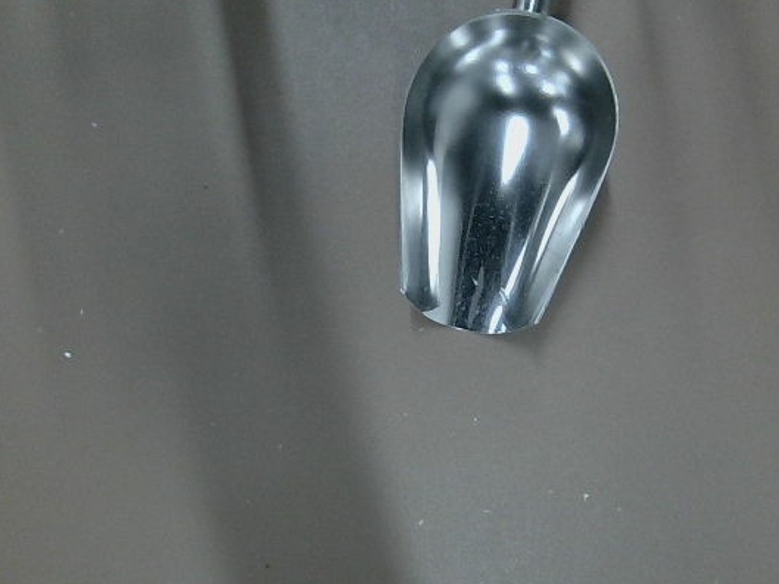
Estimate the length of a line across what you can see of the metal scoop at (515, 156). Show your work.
Actual size ≈ 9.6 cm
Endpoints: (401, 141), (609, 169)
Size in pixels = √((609 − 401)² + (169 − 141)²) = 210 px
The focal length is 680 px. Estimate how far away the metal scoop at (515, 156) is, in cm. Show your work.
Distance = focal length × actual size ÷ size in pixels = 680 × 9.6 ÷ 210 = 31.1 cm
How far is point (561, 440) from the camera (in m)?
0.346
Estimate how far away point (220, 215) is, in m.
0.345
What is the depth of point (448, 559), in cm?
35.0
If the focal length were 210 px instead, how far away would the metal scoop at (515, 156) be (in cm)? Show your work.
Distance = focal length × actual size ÷ size in pixels = 210 × 9.6 ÷ 210 = 9.6 cm
